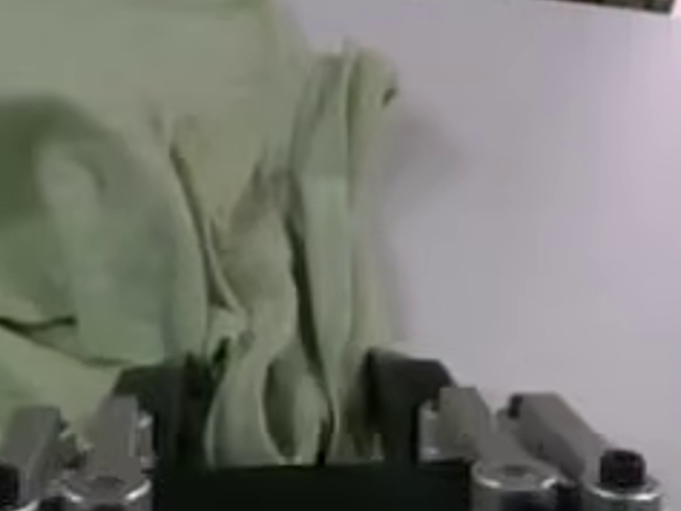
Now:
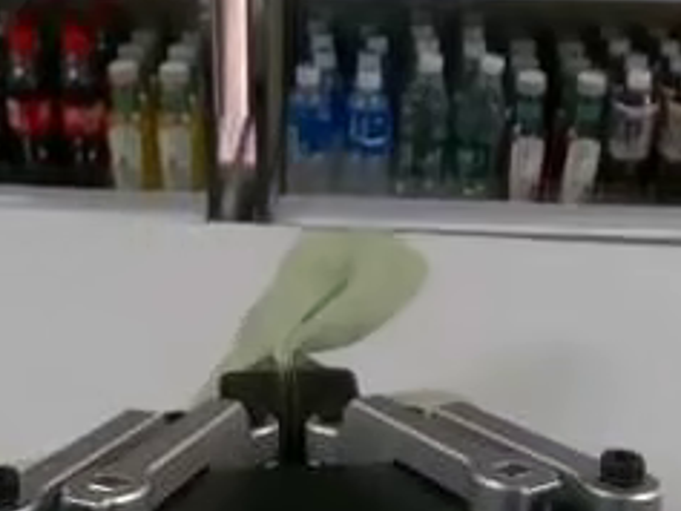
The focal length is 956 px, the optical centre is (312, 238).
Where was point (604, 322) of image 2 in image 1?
[299, 20]
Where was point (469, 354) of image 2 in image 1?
[164, 29]
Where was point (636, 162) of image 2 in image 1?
hidden
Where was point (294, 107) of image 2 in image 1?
out of view
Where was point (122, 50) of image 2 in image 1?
out of view
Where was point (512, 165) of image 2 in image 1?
hidden
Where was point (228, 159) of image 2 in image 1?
out of view
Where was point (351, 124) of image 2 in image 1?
out of view
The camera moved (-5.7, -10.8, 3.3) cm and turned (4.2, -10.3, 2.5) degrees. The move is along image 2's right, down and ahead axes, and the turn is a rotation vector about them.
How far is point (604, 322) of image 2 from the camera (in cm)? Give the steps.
Same point in image 1: (299, 20)
Lens distortion: small
Corrected for the turn = (299, 20) rotated by (-4.2, 10.3, -2.5) degrees = (463, 87)
Disparity in y = 87 - 322 = -235 px
Pixels from centre = 87 - 238 = -151 px
Depth = (focal length * move down - pixels from centre * move ahead) / disparity = (956 * (-10.8) - (-151) * 3.3) / (-235) = (-10324.8 - (-498.3)) / (-235) = -9826.5 / (-235) = 41.8 cm
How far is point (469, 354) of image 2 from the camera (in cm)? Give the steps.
Same point in image 1: (164, 29)
Lens distortion: small
Corrected for the turn = (164, 29) rotated by (-4.2, 10.3, -2.5) degrees = (331, 106)
Disparity in y = 106 - 354 = -248 px
Pixels from centre = 106 - 238 = -132 px
Depth = (focal length * move down - pixels from centre * move ahead) / disparity = (956 * (-10.8) - (-132) * 3.3) / (-248) = (-10324.8 - (-435.6)) / (-248) = -9889.2 / (-248) = 39.9 cm
